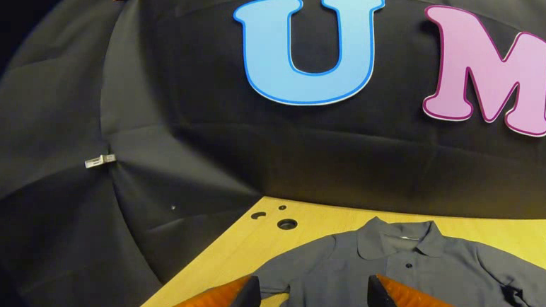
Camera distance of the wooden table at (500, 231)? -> 334 millimeters
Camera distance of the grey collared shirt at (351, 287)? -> 303 millimeters
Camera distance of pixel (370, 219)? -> 496 millimeters
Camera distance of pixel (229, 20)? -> 481 millimeters
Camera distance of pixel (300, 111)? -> 507 millimeters
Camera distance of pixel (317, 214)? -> 605 millimeters
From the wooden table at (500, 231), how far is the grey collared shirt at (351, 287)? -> 473 millimeters
